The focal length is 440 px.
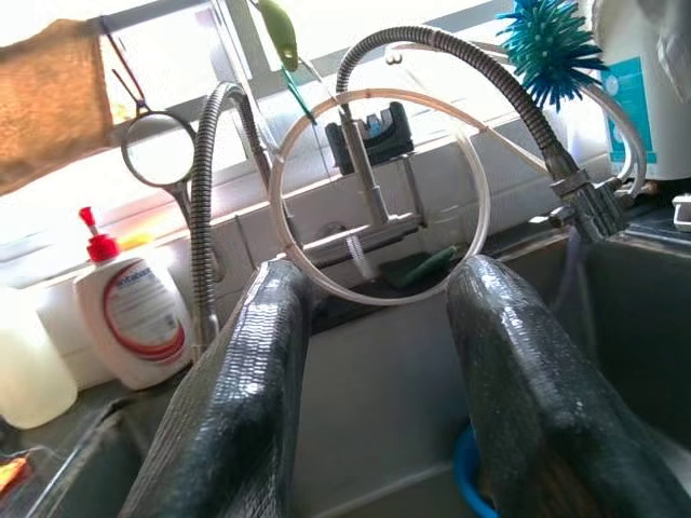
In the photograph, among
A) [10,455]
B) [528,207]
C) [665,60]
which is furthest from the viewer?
[528,207]

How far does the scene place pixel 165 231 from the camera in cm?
50.2

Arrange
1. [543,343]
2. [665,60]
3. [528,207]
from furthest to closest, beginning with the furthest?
1. [528,207]
2. [665,60]
3. [543,343]

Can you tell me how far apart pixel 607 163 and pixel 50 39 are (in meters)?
0.602

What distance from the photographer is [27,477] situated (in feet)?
1.157

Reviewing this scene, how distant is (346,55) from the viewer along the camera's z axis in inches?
16.01

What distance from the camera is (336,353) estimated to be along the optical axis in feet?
1.498

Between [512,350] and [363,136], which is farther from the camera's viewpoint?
[363,136]

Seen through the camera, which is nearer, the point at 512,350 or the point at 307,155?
the point at 512,350

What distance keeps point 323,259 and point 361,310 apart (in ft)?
0.219

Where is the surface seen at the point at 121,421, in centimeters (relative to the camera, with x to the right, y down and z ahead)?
(-22.8, 16.0, 42.7)

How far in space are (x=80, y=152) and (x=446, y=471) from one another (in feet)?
1.733

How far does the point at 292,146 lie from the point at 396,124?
130 mm

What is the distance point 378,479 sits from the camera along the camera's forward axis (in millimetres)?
489

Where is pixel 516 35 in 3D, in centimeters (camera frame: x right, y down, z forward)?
(12.8, -17.3, 32.0)

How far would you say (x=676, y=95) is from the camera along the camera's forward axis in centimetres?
36.0

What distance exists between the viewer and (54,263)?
0.515 meters

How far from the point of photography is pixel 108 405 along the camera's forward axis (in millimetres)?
434

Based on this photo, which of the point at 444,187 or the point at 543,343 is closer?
the point at 543,343

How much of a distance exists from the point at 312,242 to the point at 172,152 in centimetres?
18.4

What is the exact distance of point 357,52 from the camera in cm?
39.4

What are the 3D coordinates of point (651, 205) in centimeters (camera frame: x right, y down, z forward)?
(30.0, -5.6, 41.7)

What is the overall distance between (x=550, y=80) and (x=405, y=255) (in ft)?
0.749
